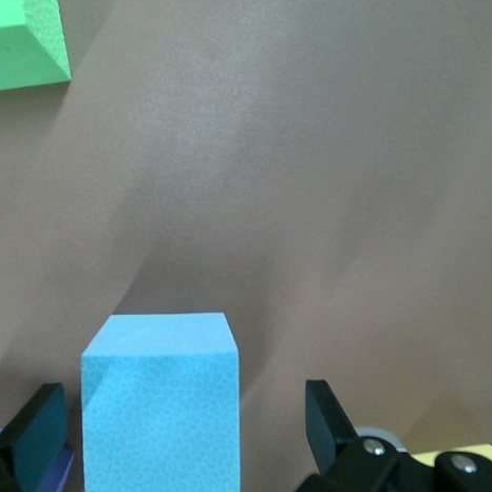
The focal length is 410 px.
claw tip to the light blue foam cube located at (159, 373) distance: 1.7 cm.
